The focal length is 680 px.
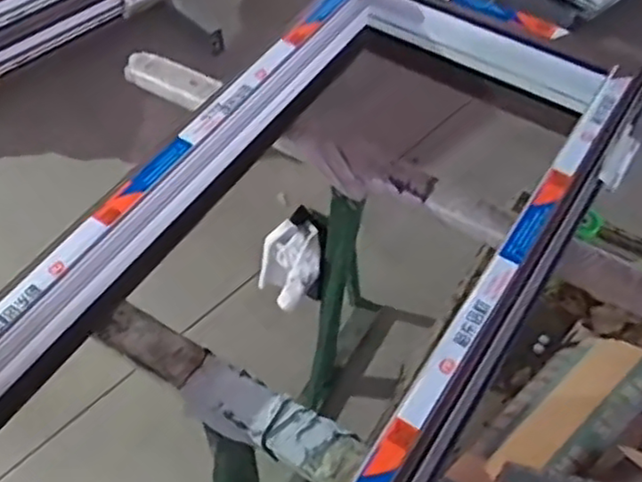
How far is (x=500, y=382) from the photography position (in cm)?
105.5

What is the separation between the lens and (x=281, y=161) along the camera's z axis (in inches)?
86.94

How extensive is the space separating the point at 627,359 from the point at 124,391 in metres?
1.057

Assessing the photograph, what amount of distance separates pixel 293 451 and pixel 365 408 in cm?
91.6

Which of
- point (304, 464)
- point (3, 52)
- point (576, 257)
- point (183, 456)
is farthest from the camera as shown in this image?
point (3, 52)

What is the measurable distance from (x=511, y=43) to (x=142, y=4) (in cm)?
180.9

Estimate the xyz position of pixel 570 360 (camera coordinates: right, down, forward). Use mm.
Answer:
(359, 173, 996)

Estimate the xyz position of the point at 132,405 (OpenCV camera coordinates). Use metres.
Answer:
(-0.436, 0.380, 1.534)

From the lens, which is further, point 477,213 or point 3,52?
point 3,52

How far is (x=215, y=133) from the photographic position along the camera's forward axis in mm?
898

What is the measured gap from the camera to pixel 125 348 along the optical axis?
2.747 feet

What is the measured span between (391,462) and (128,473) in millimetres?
1082

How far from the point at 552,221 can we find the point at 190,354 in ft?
1.478

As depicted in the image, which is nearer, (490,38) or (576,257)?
(576,257)

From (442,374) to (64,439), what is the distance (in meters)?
1.122

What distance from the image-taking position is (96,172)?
2.187 m

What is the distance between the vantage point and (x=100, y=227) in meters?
0.761

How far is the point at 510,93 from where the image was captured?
40.73 inches

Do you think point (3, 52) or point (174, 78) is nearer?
point (174, 78)

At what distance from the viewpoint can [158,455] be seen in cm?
154.4

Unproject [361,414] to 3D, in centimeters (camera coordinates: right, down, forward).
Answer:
(9.8, 42.7, 166.2)

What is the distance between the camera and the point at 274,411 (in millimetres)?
782

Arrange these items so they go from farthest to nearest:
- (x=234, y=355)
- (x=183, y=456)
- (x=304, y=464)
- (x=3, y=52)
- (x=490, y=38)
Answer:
(x=3, y=52) > (x=234, y=355) > (x=183, y=456) > (x=490, y=38) > (x=304, y=464)
